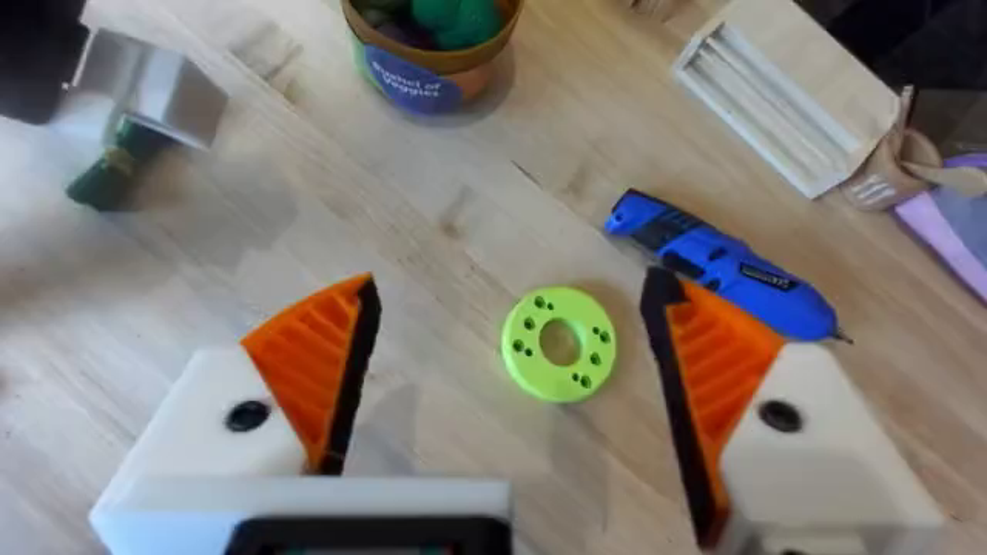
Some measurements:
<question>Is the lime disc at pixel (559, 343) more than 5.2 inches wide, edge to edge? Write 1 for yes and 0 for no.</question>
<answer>0</answer>
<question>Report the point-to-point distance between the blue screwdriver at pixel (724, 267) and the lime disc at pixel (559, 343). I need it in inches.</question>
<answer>5.7 inches.</answer>
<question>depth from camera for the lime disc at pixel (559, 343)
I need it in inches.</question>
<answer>17.3 inches.</answer>
